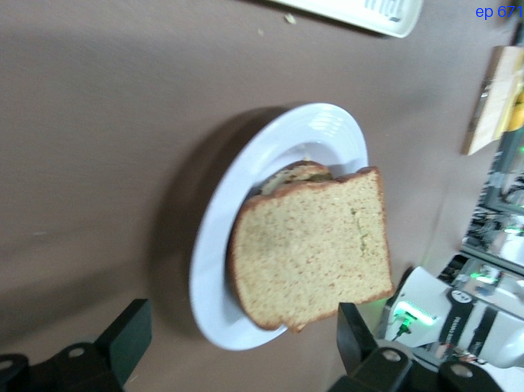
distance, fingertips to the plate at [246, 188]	8 cm.
